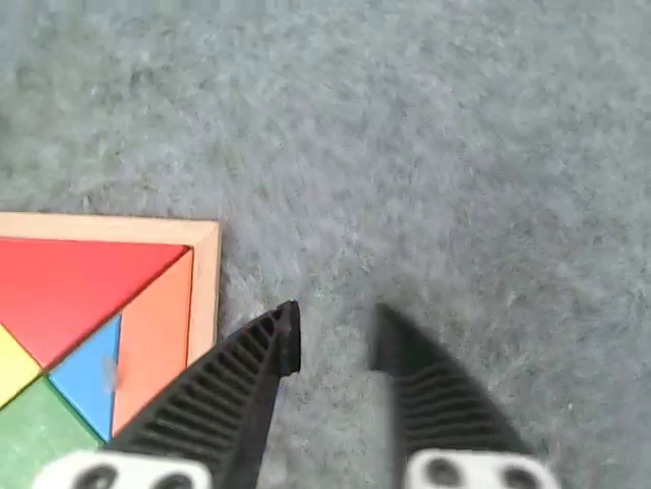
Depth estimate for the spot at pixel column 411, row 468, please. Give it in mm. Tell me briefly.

The depth is 75 mm.

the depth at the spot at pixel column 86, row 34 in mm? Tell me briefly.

Around 204 mm.

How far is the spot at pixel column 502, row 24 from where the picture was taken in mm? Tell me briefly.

Around 234 mm.

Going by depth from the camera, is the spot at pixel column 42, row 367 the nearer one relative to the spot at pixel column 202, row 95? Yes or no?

yes

